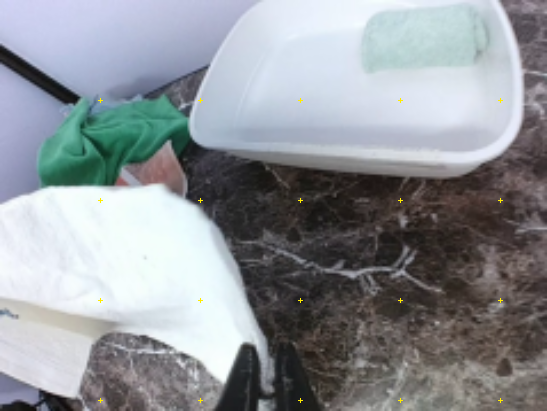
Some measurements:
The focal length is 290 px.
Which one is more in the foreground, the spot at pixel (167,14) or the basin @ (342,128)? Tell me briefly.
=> The basin @ (342,128) is in front.
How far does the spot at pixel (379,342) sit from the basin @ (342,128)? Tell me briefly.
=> Approximately 22.9 cm.
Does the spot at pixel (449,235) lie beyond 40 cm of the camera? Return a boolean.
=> False
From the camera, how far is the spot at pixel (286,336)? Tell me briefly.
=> The spot at pixel (286,336) sits about 27.4 cm away.
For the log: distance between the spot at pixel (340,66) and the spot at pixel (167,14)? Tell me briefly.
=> Estimated: 33.0 cm.
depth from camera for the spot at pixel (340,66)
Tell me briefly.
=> Depth: 35.1 cm.
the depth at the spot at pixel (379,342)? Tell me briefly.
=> 22.9 cm, roughly.
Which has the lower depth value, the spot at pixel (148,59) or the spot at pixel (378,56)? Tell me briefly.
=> The spot at pixel (378,56) is nearer.
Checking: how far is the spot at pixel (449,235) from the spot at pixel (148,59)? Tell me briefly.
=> 62.5 cm
